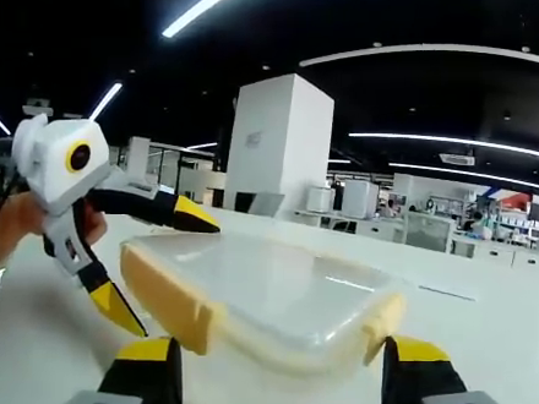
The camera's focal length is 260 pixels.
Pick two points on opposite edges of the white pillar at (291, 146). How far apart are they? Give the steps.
Real span: about 151.5 cm
Edge pixels: (231, 137), (328, 152)
Apparent span = sqrt((328 - 231)^2 + (152 - 137)^2) = 98 px
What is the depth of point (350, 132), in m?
5.047
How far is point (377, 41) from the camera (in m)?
2.229
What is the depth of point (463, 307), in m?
0.335
